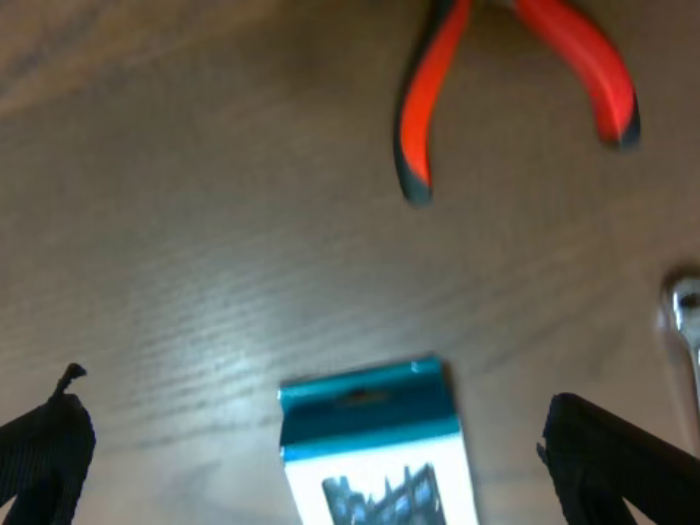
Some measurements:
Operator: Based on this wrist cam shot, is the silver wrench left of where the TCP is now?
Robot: no
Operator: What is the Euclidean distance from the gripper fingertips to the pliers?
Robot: roughly 15.2 cm
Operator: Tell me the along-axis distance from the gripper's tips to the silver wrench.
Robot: roughly 9.2 cm
